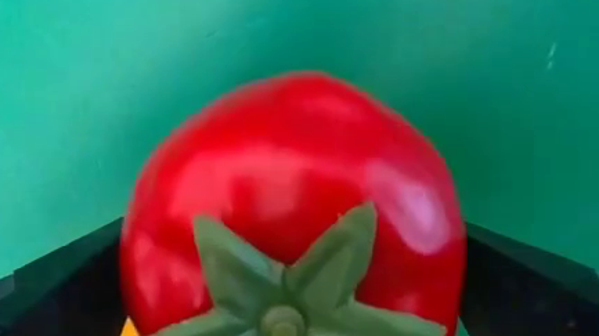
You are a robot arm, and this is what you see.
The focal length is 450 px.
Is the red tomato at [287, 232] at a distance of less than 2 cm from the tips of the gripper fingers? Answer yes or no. no
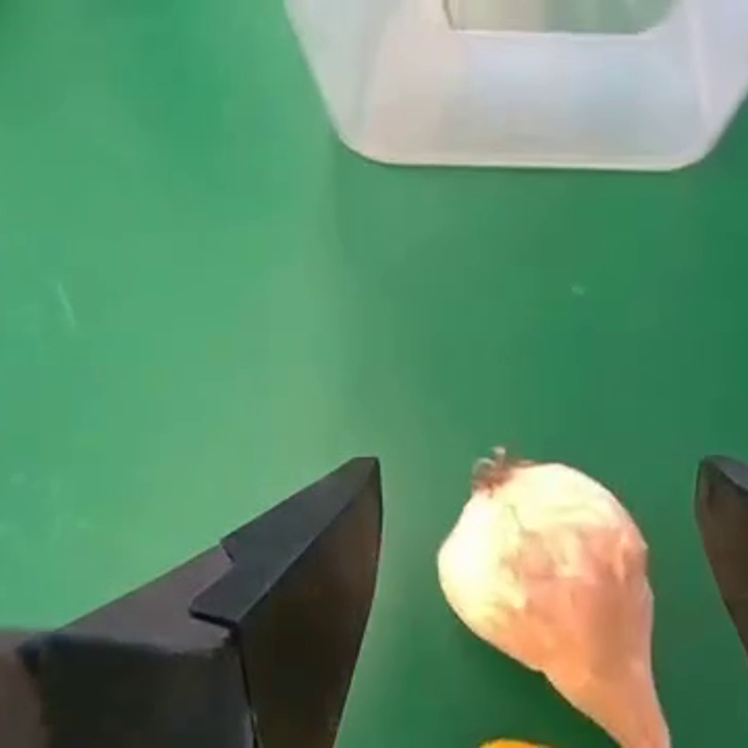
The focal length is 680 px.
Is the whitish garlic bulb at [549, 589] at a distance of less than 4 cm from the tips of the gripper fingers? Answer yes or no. yes
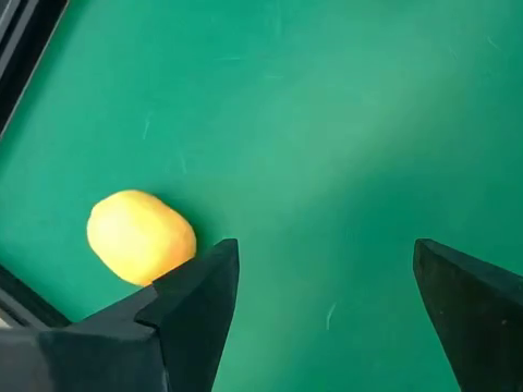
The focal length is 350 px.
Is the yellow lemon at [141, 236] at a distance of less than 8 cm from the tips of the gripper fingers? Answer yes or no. no
